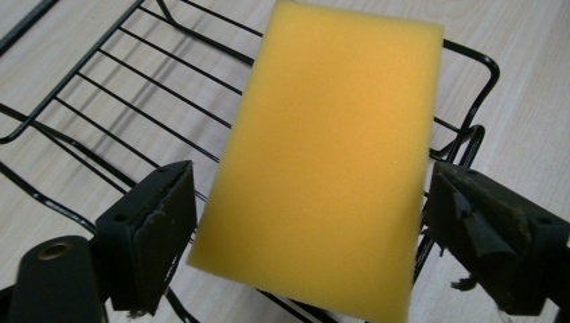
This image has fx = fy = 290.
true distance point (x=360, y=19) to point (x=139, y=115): 15 centimetres.
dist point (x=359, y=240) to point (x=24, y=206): 20 centimetres.
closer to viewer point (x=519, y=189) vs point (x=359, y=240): Point (x=359, y=240).
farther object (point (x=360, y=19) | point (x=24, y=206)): Point (x=24, y=206).
